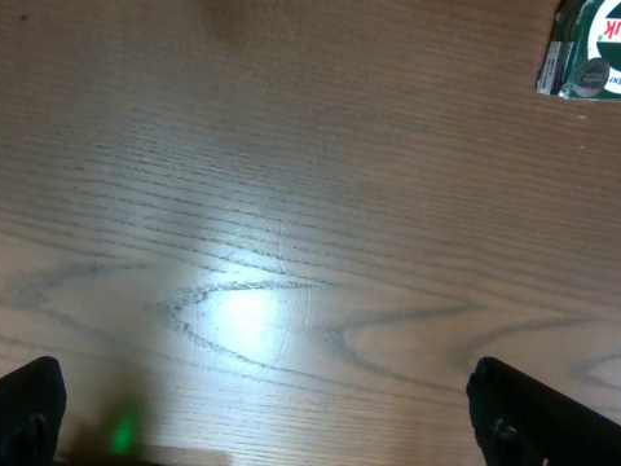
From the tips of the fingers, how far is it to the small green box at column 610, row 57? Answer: 240 mm
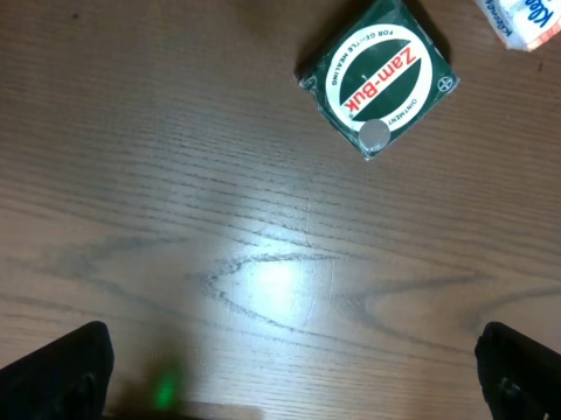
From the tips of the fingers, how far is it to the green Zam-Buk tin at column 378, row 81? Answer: 151 mm
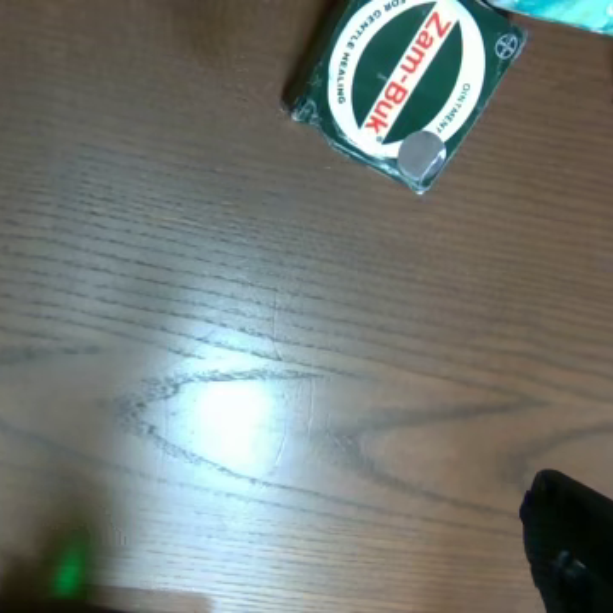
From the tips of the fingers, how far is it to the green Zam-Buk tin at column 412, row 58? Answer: 160 mm
